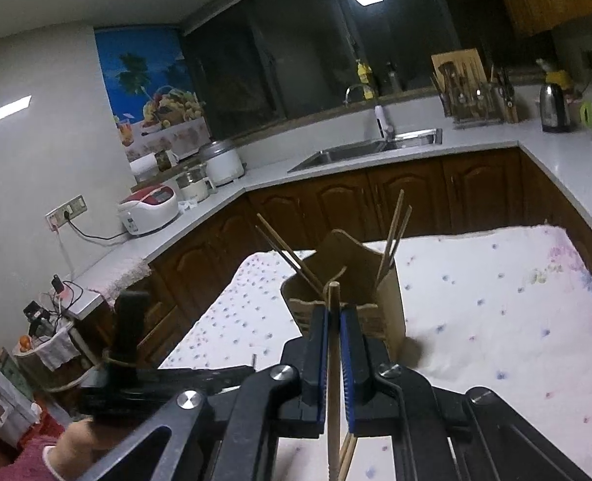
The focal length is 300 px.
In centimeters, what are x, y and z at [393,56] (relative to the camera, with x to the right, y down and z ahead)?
(59.7, -118.7, 160.6)

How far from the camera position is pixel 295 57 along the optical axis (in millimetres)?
1849

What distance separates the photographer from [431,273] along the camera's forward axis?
18.61 inches

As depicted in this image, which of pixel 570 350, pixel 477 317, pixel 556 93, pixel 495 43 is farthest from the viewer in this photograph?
pixel 495 43

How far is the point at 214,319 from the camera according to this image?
22.97 inches

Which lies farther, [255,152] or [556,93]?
[255,152]

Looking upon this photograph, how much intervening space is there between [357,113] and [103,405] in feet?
6.011

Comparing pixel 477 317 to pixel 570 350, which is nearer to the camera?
pixel 570 350

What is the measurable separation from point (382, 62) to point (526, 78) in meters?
0.926

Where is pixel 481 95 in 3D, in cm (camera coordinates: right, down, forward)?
(88.1, -71.1, 112.9)

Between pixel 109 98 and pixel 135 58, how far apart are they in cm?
40.0

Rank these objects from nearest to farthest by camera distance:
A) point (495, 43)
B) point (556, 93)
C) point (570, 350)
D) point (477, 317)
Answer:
1. point (570, 350)
2. point (477, 317)
3. point (556, 93)
4. point (495, 43)

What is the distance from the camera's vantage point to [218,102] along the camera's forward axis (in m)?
2.217

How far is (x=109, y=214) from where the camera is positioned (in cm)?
142.9

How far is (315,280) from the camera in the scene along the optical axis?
399 millimetres

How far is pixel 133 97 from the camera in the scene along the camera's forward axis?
1639 mm

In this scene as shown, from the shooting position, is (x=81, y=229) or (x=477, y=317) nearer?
(x=477, y=317)

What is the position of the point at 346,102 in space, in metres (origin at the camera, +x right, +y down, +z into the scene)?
(0.320, -0.922, 1.842)

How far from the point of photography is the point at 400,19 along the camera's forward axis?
1.461 metres

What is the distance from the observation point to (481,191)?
1.014 m

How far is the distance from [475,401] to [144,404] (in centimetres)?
19.9

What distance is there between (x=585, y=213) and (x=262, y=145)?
6.468 ft

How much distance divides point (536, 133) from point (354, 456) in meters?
1.247
